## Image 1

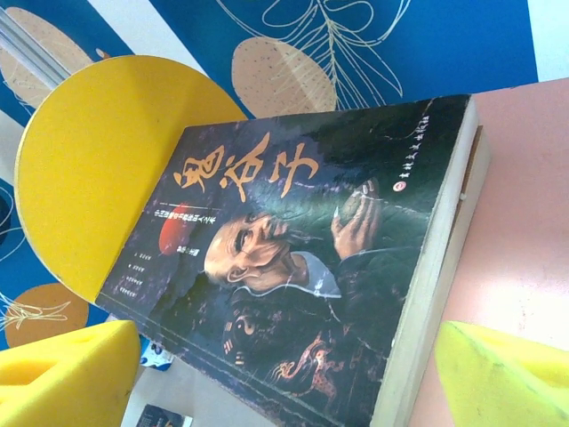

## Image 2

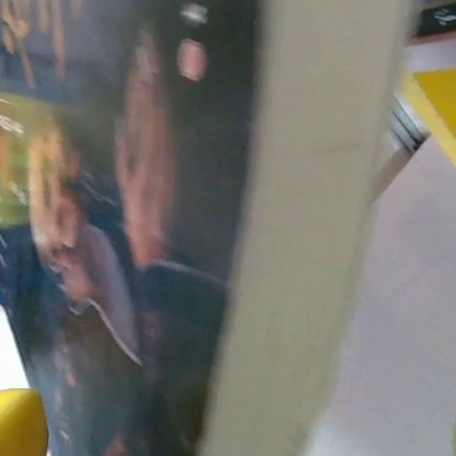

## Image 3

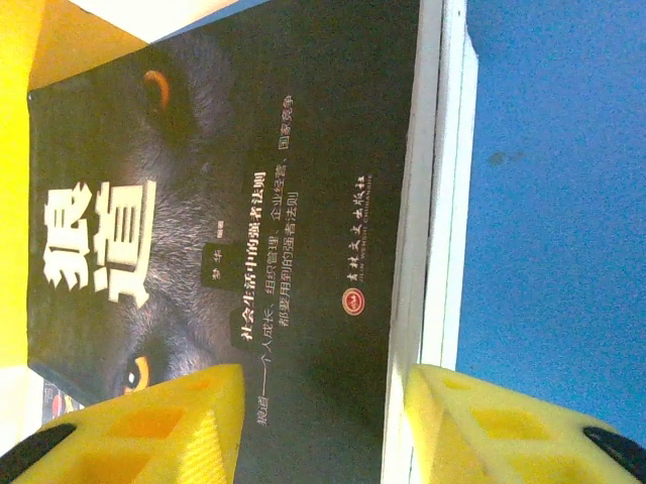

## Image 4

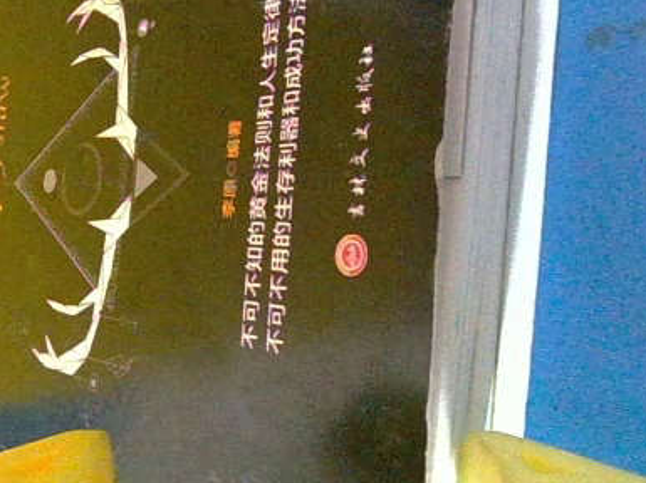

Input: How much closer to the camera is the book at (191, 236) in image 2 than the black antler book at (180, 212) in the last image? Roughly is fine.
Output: 56mm
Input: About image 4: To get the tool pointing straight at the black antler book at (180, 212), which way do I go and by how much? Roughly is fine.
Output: left 20mm, up 19mm
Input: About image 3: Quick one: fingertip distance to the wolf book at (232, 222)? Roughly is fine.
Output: 53mm
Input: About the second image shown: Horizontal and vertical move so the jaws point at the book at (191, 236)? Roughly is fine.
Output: left 8mm, up 40mm
